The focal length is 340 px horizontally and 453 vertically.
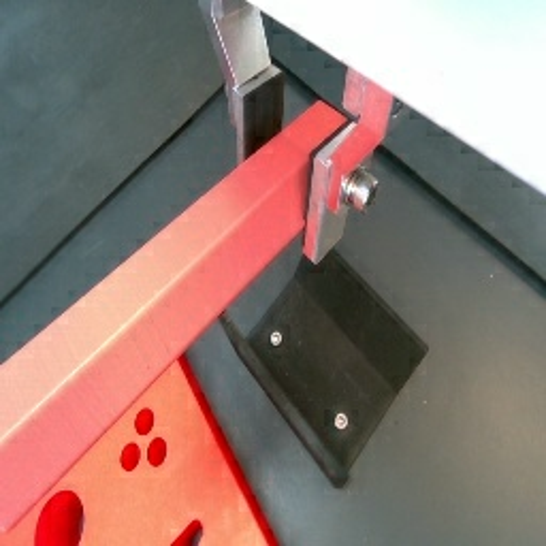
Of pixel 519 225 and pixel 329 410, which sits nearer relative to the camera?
pixel 329 410

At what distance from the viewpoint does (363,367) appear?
0.285 m

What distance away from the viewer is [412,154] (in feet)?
1.119

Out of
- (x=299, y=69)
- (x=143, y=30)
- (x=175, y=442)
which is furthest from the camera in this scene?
(x=299, y=69)

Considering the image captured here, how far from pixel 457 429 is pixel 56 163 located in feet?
1.403

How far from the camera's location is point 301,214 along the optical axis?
0.138m

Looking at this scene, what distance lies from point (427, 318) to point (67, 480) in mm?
307

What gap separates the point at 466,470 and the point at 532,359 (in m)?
0.094

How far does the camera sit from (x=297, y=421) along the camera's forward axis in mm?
228

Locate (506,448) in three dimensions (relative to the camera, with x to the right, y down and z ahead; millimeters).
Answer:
(188, 102, 259)

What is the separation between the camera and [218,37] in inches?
4.82

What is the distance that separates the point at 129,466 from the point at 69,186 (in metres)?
0.240

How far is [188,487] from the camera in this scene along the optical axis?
230 mm

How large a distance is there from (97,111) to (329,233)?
329 mm

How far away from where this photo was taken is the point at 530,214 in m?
0.292

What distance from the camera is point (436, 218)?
0.331 m

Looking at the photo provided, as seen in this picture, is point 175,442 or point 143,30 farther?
point 143,30

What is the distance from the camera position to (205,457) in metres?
0.235

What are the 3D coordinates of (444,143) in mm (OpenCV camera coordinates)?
(174, -96, 323)

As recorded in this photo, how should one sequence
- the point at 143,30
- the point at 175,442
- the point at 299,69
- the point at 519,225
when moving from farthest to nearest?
1. the point at 299,69
2. the point at 143,30
3. the point at 519,225
4. the point at 175,442

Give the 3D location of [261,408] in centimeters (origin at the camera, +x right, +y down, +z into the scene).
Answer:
(-0.5, 8.7, 29.0)

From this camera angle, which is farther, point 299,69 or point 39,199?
point 299,69
